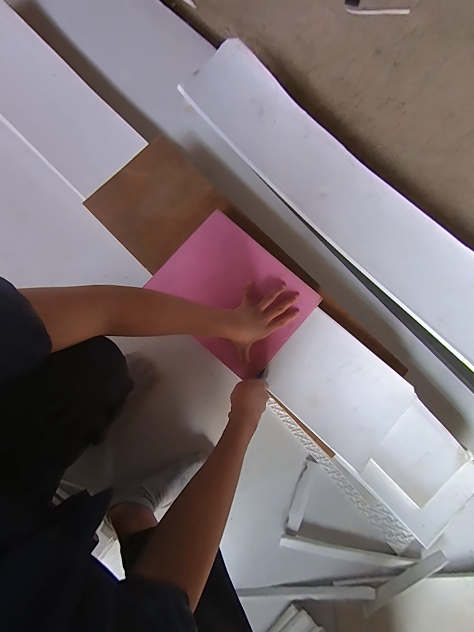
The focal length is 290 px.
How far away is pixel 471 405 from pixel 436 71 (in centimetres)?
94.1

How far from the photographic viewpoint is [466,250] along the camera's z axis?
631mm

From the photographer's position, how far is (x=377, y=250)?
0.648 meters

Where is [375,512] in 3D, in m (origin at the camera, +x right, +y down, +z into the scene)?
(0.262, 0.371, 0.554)

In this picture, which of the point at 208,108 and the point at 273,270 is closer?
the point at 273,270

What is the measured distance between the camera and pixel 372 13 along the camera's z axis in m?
0.892

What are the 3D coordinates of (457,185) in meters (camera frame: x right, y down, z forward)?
(0.599, -0.356, 0.797)

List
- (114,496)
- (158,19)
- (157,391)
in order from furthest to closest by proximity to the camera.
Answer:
(158,19), (157,391), (114,496)

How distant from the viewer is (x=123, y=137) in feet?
2.616

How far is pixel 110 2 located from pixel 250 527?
4.368 feet

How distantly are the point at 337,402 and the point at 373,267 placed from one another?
0.311m

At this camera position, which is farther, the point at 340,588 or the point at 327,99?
the point at 327,99

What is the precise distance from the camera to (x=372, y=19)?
2.914ft

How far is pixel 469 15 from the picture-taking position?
883 mm

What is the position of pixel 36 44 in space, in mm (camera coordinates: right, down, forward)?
(-476, -644, 695)

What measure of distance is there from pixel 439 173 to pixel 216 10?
0.814 metres

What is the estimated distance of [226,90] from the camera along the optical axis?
647 mm

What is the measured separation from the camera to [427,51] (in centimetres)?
86.9

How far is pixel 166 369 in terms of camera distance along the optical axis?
2.054 ft

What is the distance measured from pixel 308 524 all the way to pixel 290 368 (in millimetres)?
295

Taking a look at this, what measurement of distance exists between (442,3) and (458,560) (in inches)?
57.90

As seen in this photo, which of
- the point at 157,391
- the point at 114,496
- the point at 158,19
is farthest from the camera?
the point at 158,19

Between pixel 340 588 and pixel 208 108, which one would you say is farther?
pixel 208 108
